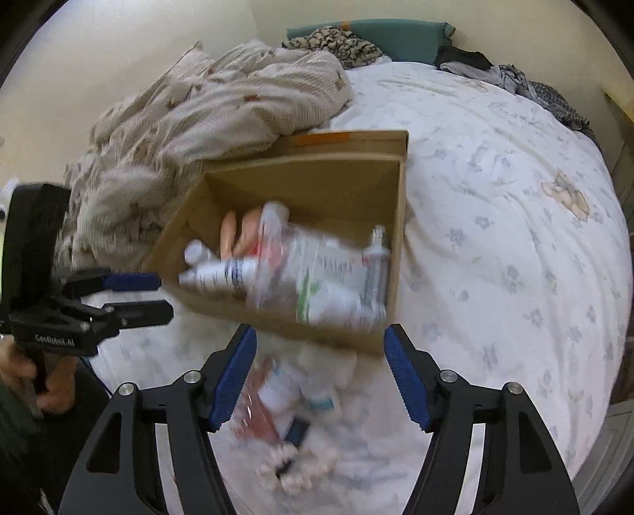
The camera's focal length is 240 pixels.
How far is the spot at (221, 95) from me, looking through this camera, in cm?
About 32.5 cm.
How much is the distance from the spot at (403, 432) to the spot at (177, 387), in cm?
About 20.4 cm.
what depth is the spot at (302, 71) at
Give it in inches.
About 15.7 in.
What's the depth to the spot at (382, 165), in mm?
About 237 mm.
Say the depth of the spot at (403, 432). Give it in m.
About 0.178 m.
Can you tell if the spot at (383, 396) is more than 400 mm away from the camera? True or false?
False.
